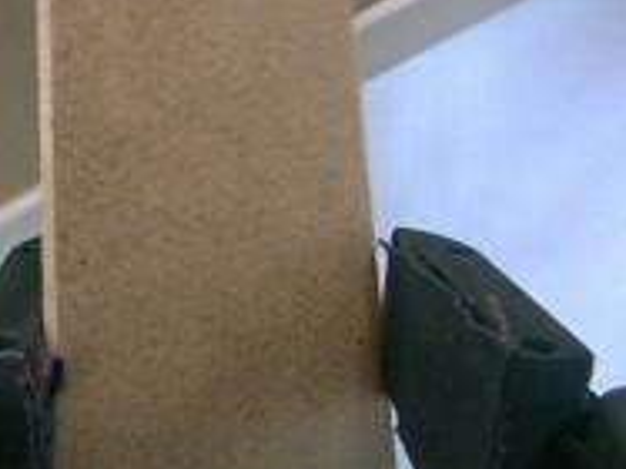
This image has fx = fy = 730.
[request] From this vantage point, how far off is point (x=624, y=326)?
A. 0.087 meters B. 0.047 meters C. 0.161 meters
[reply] C
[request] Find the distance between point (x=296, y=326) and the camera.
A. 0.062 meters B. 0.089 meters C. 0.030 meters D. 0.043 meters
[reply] B
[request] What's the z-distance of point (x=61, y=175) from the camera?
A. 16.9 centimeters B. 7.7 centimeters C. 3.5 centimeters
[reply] B
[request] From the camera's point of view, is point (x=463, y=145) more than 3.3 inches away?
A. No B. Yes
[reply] B
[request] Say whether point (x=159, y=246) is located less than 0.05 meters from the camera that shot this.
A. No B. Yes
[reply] A
